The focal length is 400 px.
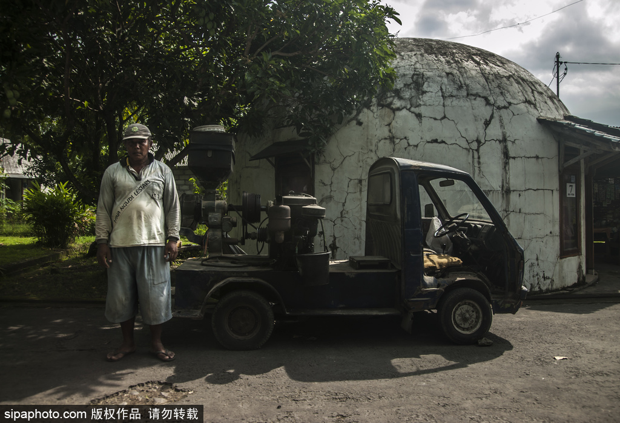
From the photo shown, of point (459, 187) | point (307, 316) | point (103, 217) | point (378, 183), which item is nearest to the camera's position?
point (103, 217)

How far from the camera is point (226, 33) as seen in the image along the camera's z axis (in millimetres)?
5828

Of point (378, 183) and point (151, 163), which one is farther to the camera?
point (378, 183)

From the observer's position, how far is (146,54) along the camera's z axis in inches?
255

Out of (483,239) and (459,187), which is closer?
(483,239)

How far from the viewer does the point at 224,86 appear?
6242mm

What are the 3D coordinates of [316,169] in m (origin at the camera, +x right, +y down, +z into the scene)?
(0.12, -0.73, 7.07)

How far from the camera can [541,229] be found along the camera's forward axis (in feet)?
23.0

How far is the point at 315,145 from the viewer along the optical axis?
6.57 m

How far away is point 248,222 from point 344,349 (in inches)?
65.6

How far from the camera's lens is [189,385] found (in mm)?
3172

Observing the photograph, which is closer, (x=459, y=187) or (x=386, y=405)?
(x=386, y=405)

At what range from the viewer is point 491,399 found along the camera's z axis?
3.08 m

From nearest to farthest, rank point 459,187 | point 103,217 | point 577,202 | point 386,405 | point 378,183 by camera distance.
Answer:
point 386,405, point 103,217, point 378,183, point 459,187, point 577,202

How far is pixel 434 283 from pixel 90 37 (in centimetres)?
560

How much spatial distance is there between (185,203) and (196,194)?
19 centimetres

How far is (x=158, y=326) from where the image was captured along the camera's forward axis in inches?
146

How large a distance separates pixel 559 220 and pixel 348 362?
216 inches

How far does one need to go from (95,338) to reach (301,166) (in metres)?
4.31

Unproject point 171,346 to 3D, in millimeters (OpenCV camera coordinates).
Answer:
(-1390, 1354, 4043)

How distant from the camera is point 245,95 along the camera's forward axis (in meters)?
6.85

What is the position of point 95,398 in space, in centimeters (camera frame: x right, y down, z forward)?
(-153, 134, 289)

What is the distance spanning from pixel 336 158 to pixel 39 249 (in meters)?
7.74
